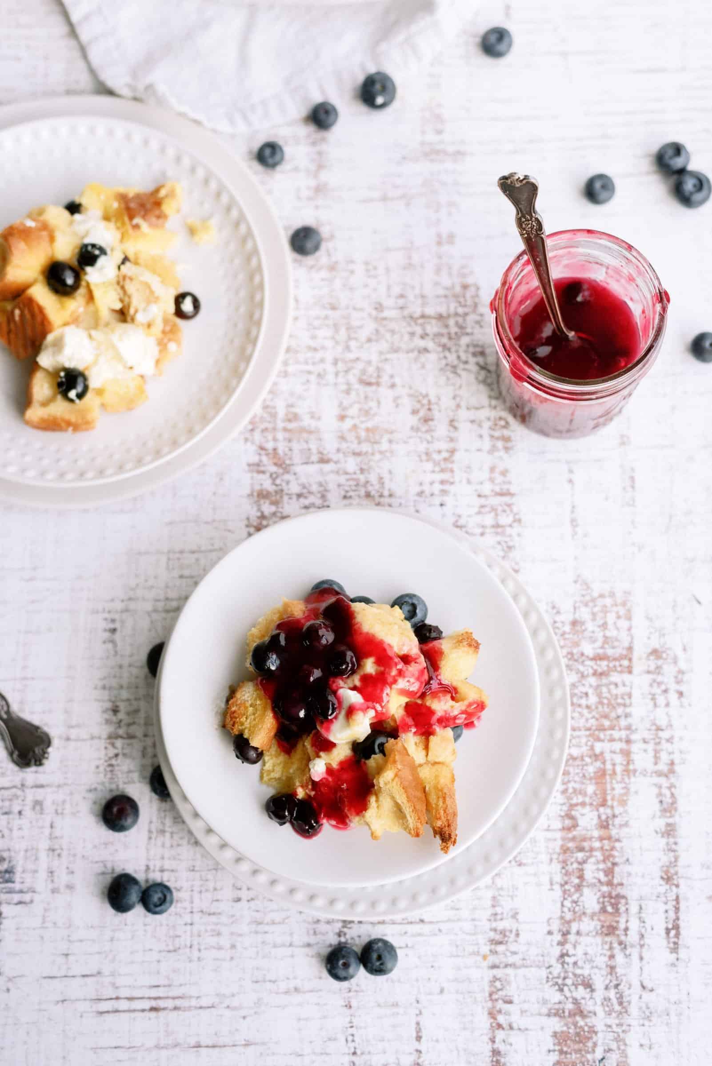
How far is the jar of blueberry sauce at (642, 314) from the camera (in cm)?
74.8
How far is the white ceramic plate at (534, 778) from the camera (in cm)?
75.4
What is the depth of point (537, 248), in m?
0.717
